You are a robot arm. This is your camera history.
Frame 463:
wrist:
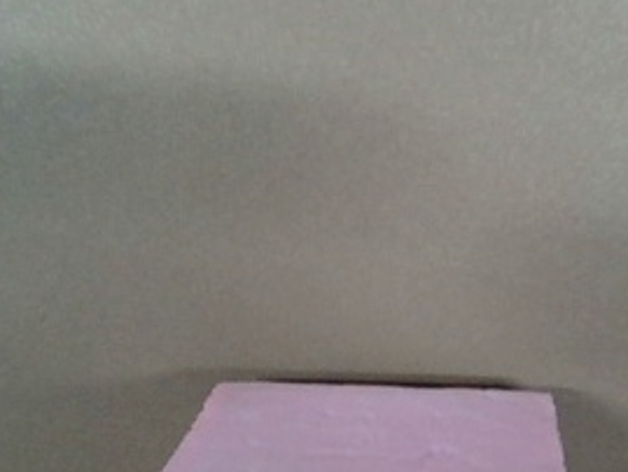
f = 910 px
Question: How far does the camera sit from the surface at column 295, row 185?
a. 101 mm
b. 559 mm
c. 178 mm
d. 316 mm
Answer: c. 178 mm

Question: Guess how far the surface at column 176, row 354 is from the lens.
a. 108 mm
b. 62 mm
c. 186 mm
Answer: c. 186 mm

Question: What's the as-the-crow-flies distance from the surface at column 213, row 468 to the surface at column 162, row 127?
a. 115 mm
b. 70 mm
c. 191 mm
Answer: b. 70 mm

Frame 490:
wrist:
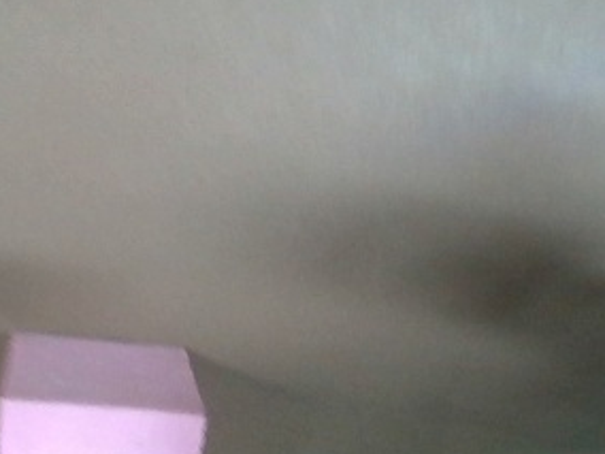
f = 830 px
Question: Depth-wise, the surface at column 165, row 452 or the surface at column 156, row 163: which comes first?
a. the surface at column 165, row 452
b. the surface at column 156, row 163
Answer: a. the surface at column 165, row 452

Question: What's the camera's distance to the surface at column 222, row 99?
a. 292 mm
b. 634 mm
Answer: a. 292 mm

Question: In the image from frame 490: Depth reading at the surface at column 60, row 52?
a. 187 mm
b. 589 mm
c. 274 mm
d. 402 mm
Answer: c. 274 mm

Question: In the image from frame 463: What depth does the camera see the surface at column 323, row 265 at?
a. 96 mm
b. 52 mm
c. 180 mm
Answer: c. 180 mm

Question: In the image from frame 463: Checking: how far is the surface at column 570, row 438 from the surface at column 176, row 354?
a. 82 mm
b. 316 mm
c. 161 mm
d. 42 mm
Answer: a. 82 mm

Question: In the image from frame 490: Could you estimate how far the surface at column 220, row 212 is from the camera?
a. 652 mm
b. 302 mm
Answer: b. 302 mm

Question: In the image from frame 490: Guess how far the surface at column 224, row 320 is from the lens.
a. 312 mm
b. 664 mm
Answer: a. 312 mm

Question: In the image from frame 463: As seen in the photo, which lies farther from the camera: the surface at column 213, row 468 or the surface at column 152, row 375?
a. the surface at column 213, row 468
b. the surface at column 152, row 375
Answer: b. the surface at column 152, row 375

